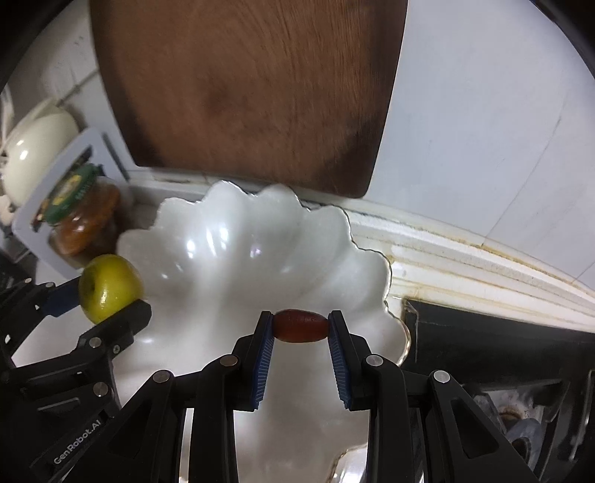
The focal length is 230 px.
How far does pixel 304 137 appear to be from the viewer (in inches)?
5.54

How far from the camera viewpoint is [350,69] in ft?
0.305

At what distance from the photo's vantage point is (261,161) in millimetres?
169

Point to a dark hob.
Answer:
(501, 345)

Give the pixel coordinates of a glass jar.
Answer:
(84, 219)

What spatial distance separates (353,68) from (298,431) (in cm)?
25.2

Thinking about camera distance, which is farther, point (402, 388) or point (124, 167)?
point (124, 167)

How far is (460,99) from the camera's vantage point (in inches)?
3.99

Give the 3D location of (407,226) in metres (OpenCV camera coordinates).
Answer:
(0.112, -0.030, 0.223)

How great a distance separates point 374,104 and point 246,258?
7.48 inches

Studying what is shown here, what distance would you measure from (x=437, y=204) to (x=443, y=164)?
47 millimetres

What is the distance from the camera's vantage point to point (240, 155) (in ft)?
0.555

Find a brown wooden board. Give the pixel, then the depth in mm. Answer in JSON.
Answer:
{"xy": [245, 86], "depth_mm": 117}

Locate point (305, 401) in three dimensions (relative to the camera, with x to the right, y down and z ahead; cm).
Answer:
(0.4, 12.4, 16.6)

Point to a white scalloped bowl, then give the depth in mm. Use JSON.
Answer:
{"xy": [231, 237], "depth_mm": 237}

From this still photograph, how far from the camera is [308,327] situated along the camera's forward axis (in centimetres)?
11.3

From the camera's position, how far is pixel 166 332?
0.647ft

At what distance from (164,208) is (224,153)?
0.094 metres

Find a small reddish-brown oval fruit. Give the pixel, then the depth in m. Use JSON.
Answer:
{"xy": [300, 325], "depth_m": 0.113}

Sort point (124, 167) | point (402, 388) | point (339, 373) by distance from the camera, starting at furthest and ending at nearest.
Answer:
point (124, 167) > point (339, 373) > point (402, 388)

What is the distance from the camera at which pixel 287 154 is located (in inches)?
6.17

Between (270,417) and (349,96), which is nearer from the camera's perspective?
(349,96)
